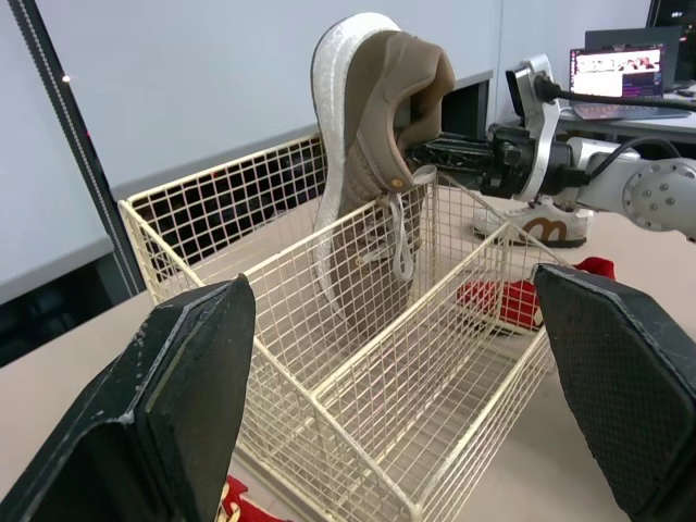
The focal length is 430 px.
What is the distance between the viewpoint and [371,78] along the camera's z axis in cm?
32.0

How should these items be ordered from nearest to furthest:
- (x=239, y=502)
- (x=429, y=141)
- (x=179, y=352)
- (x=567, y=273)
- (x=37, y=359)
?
(x=179, y=352)
(x=567, y=273)
(x=239, y=502)
(x=429, y=141)
(x=37, y=359)

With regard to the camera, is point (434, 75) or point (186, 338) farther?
point (434, 75)

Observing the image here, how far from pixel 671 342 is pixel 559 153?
319mm

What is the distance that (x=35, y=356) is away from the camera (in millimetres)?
507

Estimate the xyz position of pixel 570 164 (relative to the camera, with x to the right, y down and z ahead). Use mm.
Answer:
(178, -77, 348)

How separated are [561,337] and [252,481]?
1.030ft

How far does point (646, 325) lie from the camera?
6.6cm

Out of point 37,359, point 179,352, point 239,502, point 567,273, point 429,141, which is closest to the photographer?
point 179,352

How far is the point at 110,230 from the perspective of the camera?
2.356 ft

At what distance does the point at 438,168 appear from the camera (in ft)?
1.191

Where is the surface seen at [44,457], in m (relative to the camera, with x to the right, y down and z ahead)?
(-0.040, 0.026, 0.055)

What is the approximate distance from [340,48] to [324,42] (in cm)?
1.7

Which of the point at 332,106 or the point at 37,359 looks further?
the point at 37,359

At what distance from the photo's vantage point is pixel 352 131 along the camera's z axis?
32.9cm

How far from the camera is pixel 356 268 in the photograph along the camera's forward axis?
37.6 centimetres

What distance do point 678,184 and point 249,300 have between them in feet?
1.116

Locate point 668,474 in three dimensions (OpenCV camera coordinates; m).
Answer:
(0.045, 0.031, 0.060)

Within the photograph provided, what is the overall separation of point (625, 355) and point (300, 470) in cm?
30.9

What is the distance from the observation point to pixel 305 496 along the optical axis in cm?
30.9

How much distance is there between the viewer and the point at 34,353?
0.512 m

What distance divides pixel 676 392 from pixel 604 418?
1.9cm

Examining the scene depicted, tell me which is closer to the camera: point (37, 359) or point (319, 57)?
point (319, 57)
